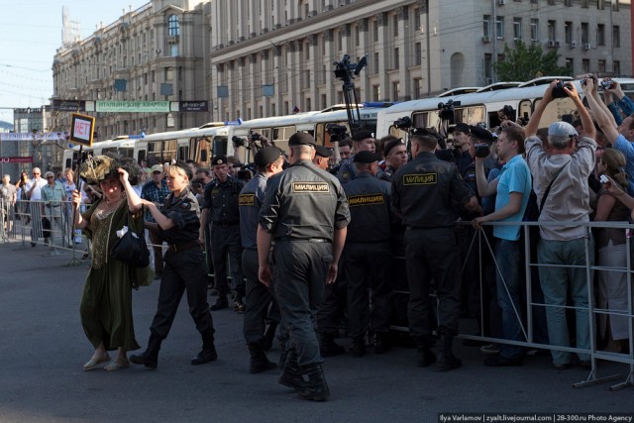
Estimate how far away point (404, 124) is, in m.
11.672
